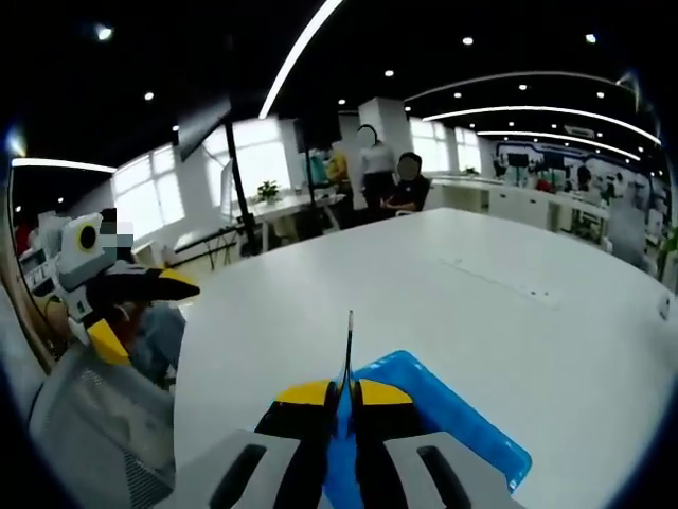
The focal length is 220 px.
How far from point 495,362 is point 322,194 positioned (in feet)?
7.41

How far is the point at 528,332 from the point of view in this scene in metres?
0.23

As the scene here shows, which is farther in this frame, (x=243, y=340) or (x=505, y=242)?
(x=505, y=242)

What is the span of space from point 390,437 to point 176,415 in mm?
288

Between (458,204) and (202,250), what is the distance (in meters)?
4.48

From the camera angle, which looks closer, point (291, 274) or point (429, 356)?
point (429, 356)

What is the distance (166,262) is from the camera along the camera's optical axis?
11.181 feet

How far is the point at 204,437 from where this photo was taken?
6.32 inches

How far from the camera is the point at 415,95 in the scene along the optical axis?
3.07m

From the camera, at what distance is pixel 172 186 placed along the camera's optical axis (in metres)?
3.05

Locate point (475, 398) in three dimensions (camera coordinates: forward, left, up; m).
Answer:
(0.177, -0.139, -0.132)

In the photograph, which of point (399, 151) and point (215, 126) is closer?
point (215, 126)

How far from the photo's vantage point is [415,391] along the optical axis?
18.2 cm

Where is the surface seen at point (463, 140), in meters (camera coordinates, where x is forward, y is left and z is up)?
(4.956, -3.508, 3.792)

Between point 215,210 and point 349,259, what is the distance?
399.6 cm

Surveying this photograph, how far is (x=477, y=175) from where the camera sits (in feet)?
14.15

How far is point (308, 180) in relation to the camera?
173.9 centimetres

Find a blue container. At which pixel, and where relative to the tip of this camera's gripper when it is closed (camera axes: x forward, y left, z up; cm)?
(466,428), offset (-0.3, -9.3, -6.1)
